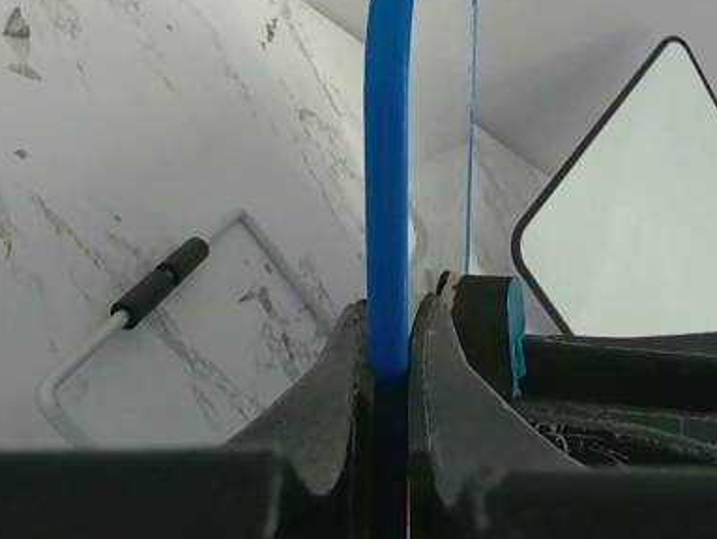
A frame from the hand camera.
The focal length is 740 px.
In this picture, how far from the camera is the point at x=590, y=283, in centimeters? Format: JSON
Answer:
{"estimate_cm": 57.0}
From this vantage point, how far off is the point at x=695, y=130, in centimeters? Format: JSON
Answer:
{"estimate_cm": 64.5}
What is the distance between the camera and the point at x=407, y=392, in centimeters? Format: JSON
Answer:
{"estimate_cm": 10.3}
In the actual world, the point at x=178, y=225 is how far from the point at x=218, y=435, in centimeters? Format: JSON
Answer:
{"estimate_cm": 8.7}
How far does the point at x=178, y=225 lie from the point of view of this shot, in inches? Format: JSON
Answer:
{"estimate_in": 11.9}
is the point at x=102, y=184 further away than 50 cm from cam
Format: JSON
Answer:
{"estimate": false}
